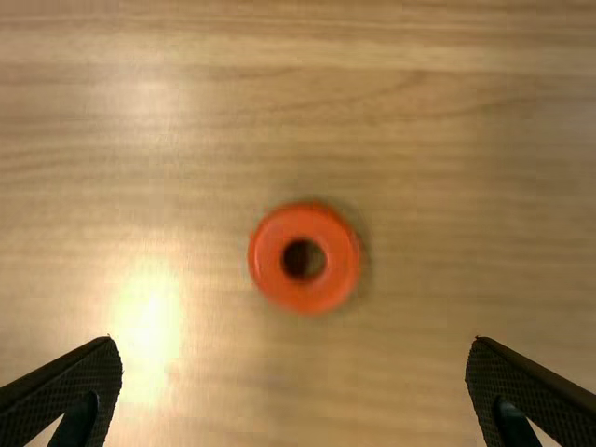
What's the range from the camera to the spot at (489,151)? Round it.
15 centimetres

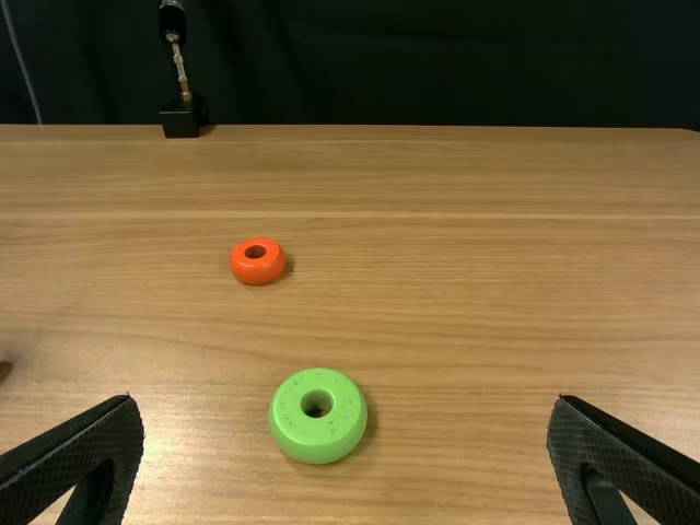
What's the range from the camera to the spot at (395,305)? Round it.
31 centimetres

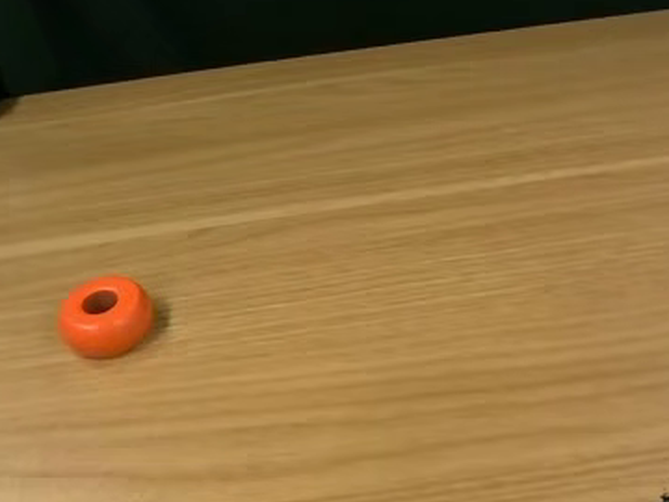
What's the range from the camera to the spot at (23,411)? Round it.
30 centimetres

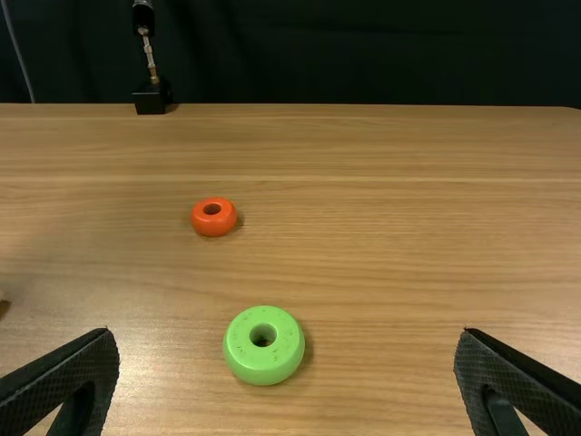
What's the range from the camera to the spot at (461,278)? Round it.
29 centimetres

